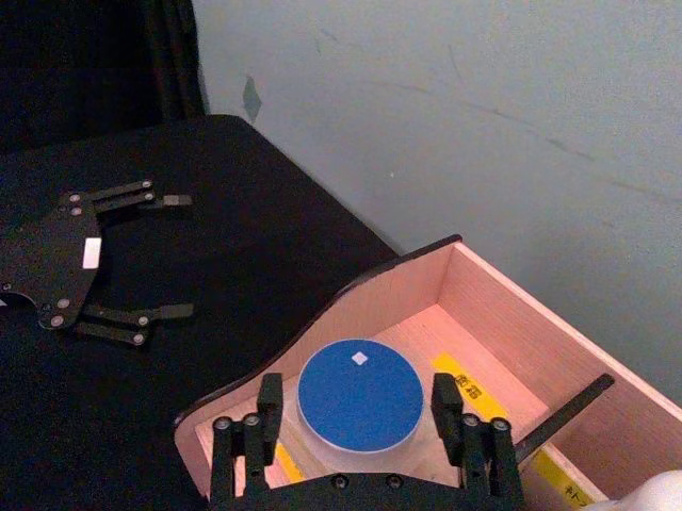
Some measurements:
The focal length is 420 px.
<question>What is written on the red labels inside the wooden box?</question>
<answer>The labels in the wooden box are yellow, not red, and they bear dark characters that are difficult to read.</answer>
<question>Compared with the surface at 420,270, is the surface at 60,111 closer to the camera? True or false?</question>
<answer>False</answer>
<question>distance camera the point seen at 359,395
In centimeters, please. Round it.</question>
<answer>~15 centimeters</answer>
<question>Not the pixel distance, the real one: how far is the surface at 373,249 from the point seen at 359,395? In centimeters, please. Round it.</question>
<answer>~32 centimeters</answer>
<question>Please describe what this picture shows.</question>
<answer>A black robotic gripper is positioned around a round object with a blue top over a light wooden box with yellow labels, while a second black gripper is visible over a dark surface to the left.</answer>
